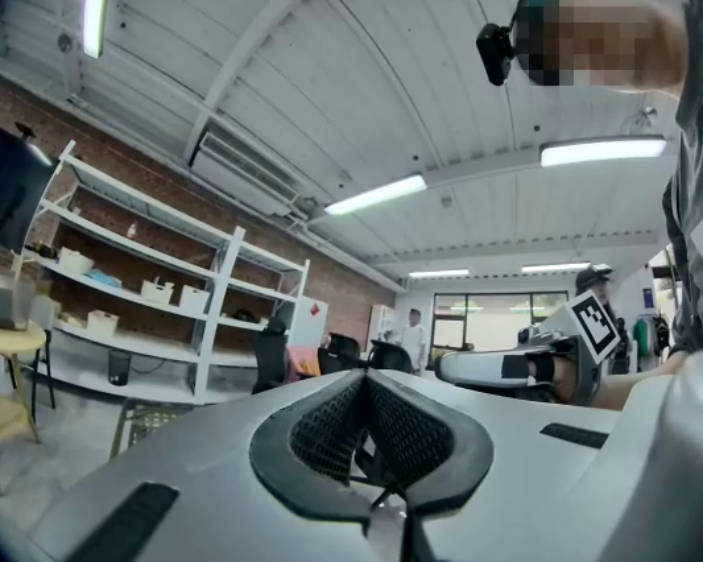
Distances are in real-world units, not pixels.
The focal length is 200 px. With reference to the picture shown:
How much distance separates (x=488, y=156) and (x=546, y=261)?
310.0cm

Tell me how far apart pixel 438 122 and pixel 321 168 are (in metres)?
1.33

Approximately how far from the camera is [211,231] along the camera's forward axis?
1.73 m

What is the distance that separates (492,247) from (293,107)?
11.111ft

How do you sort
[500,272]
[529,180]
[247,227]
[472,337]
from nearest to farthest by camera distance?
1. [529,180]
2. [247,227]
3. [500,272]
4. [472,337]

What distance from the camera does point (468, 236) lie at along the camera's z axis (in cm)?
285.7

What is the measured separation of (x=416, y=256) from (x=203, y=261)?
3499 mm

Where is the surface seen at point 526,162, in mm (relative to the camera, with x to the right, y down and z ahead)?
(1441, -970, 1161)

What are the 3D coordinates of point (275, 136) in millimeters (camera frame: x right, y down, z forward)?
(-795, -1469, 1708)

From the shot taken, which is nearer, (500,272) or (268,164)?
(268,164)

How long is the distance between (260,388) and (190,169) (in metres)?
2.57

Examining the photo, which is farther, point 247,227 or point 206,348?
point 247,227

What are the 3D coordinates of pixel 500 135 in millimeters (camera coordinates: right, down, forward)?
(1247, -1226, 1199)

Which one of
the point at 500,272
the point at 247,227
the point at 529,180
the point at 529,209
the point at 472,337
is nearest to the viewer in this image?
the point at 529,180

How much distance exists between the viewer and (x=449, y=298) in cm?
515.5

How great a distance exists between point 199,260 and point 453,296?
5537 millimetres

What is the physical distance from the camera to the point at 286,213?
8.537 ft

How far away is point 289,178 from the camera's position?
2.34 metres

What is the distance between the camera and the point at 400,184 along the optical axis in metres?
1.64

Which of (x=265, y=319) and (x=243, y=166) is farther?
(x=265, y=319)

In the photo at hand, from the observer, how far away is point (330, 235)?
3.76 m

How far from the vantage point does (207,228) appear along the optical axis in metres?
1.70

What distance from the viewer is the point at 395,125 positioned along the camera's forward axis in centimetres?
142.6
